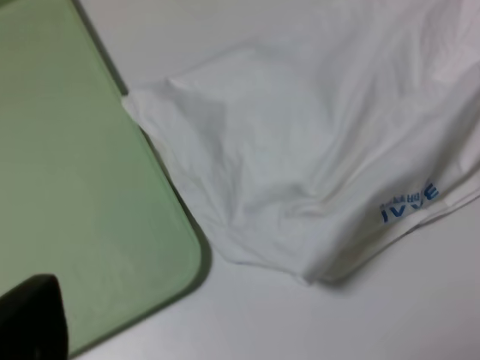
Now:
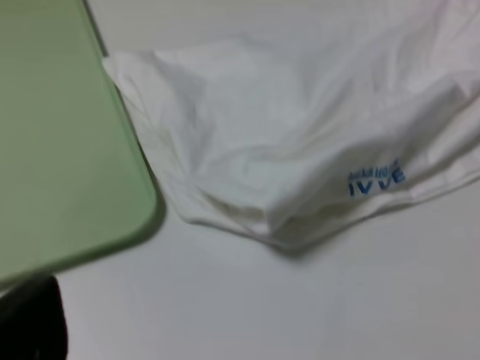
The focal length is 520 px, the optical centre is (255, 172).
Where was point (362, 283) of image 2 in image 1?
[405, 306]
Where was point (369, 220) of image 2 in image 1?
[407, 238]
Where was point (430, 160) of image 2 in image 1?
[463, 167]
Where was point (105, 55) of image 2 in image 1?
[123, 93]
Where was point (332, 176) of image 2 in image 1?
[363, 218]
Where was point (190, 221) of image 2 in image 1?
[235, 262]
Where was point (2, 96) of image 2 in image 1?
[38, 157]
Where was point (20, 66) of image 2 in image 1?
[46, 119]
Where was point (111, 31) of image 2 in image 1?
[123, 60]
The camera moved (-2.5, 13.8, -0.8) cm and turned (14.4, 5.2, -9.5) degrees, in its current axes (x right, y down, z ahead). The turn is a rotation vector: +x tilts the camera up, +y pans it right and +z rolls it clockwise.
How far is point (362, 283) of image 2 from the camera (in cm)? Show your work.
In image 1: (405, 306)
Lens distortion: small
Without the rotation = (405, 306) rotated by (-14.4, -5.2, 9.5) degrees = (331, 475)
Disparity in y = 475 - 283 = 192 px
Pixels from centre = 475 - 172 = 303 px
Depth = (focal length * move down - pixels from centre * move ahead) / disparity = (520 * 13.8 - 303 * (-0.8)) / 192 = (7176 - (-242.4)) / 192 = 7418.4 / 192 = 38.6 cm
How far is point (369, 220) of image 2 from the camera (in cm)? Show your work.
In image 1: (407, 238)
Lens distortion: small
Without the rotation = (407, 238) rotated by (-14.4, -5.2, 9.5) degrees = (341, 397)
Disparity in y = 397 - 220 = 177 px
Pixels from centre = 397 - 172 = 225 px
Depth = (focal length * move down - pixels from centre * move ahead) / disparity = (520 * 13.8 - 225 * (-0.8)) / 177 = (7176 - (-180)) / 177 = 7356 / 177 = 41.6 cm
